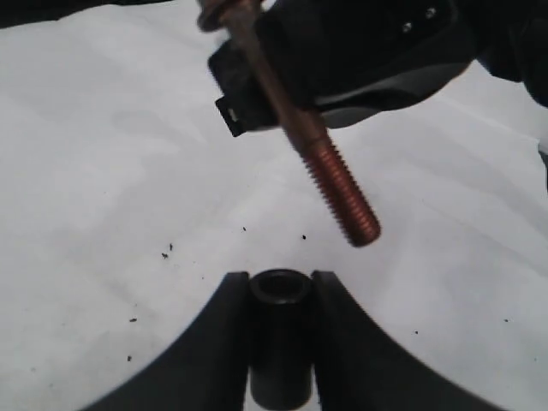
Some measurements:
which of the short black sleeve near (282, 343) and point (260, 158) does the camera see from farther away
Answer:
point (260, 158)
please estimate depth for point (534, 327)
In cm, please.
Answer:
32.4
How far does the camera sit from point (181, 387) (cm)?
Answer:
6.6
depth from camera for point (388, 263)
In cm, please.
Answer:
33.0
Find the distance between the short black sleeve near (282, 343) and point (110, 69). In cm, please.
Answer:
39.6
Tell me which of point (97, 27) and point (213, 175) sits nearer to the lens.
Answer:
point (213, 175)
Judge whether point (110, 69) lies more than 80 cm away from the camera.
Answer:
no
